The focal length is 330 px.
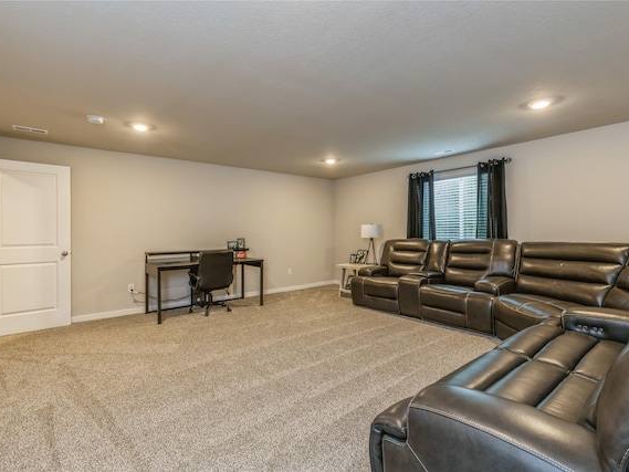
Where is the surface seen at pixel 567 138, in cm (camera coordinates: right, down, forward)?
(303, -117, 405)

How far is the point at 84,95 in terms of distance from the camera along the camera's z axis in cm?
262

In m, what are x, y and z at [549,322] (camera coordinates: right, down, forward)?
(1.86, 0.68, 2.66)

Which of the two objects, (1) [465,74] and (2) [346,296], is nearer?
(1) [465,74]

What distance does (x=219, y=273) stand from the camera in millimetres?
4524

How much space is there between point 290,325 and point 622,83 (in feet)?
12.5

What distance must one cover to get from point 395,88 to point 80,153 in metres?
4.03

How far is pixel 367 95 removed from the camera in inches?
109

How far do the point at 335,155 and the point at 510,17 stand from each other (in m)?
3.15

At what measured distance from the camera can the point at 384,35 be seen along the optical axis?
6.28ft

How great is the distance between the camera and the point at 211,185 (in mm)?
5391

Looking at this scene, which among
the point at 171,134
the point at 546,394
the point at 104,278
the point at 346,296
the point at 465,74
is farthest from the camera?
the point at 346,296

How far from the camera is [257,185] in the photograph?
5941mm

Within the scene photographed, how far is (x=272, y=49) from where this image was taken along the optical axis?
2018 millimetres

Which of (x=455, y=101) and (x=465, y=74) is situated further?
(x=455, y=101)

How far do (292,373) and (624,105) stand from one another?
3.87 metres

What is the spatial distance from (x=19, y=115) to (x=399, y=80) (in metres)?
3.49

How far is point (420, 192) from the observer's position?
550 cm

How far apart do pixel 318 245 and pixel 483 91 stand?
181 inches

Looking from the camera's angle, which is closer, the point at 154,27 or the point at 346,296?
the point at 154,27

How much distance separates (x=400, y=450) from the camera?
120 cm

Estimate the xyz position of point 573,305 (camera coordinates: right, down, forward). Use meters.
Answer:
(2.45, 0.66, 3.21)

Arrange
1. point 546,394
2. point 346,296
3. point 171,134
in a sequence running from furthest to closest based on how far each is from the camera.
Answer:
point 346,296, point 171,134, point 546,394
